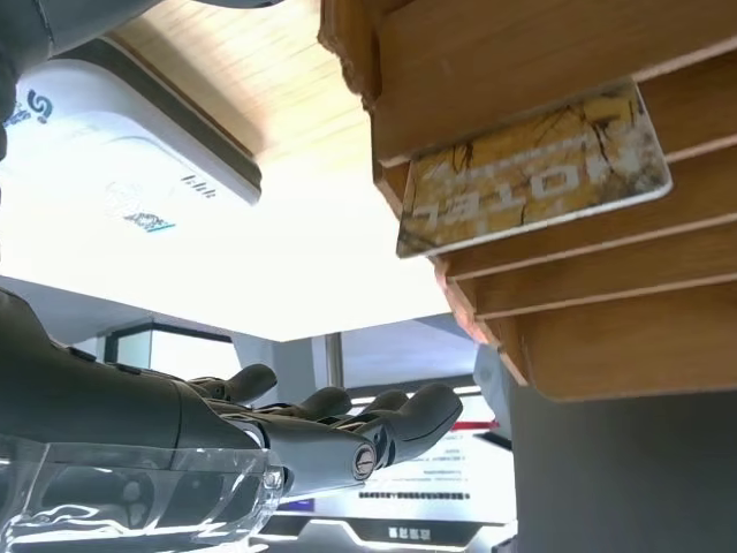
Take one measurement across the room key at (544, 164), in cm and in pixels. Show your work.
Real size ≈ 5.2 cm
Endpoints: (401, 201), (656, 136)
Size in pixels = √((656 - 401)² + (201 - 136)²) = 263 px
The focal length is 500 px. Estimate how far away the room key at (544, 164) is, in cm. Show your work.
Depth = focal length · real size / size in pixels = 500 · 5.2 / 263 = 9.9 cm
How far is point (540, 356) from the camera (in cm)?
21.0
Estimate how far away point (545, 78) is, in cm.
11.2
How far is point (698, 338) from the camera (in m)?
0.181
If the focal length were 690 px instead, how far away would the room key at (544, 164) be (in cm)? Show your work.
Depth = focal length · real size / size in pixels = 690 · 5.2 / 263 = 13.6 cm
